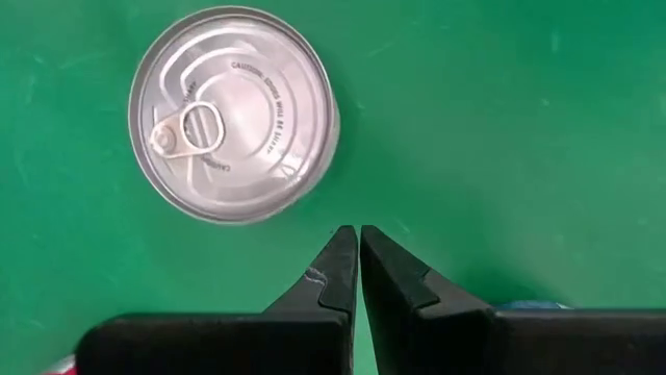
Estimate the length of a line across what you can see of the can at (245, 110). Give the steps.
Actual span ≈ 8.7 cm
Opposite edges: (133, 148), (329, 82)
Span in pixels = √((329 - 133)² + (148 - 82)²) = 207 px
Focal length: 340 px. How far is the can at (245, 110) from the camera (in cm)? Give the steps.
Distance = focal length · actual span / span in pixels = 340 · 8.7 / 207 = 14.3 cm
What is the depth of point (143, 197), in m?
0.178
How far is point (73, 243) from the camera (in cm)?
18.5
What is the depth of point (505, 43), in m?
0.150
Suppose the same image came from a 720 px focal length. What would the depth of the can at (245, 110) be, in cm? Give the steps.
Distance = focal length · actual span / span in pixels = 720 · 8.7 / 207 = 30.3 cm
